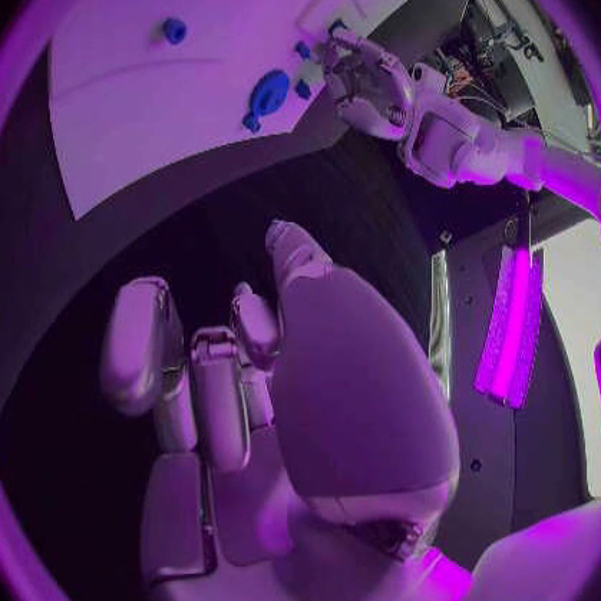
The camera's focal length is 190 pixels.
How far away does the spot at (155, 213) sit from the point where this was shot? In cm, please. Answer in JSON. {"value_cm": 23.3}
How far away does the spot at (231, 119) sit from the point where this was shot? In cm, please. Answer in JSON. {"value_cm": 20.5}
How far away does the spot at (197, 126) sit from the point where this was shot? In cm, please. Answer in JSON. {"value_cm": 17.1}
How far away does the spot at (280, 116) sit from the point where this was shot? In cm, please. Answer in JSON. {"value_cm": 28.6}
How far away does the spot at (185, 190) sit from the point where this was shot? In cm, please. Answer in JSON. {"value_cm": 26.1}
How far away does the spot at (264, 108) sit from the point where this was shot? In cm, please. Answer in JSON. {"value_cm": 20.6}
